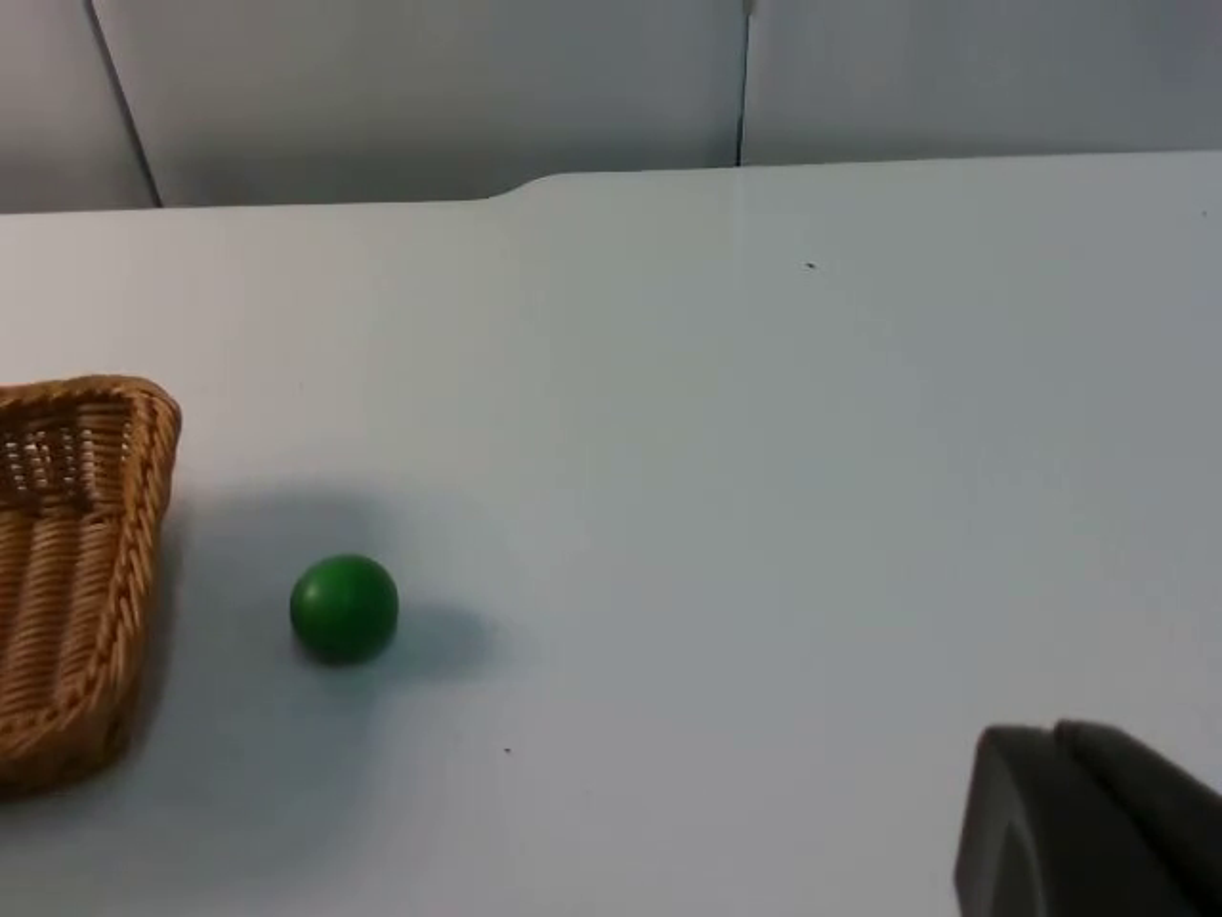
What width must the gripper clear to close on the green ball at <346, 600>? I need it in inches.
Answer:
The physical width of the green ball at <346, 600> comes out to 1.7 in.
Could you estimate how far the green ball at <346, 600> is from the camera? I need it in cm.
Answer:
Relative to the camera, the green ball at <346, 600> sits at a depth of 46.6 cm.
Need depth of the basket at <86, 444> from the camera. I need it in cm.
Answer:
The z-distance from the camera to the basket at <86, 444> is 52.0 cm.
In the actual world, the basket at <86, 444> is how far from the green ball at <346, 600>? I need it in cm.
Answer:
In the real scene, the basket at <86, 444> and the green ball at <346, 600> are separated by 15.2 cm, point to point.
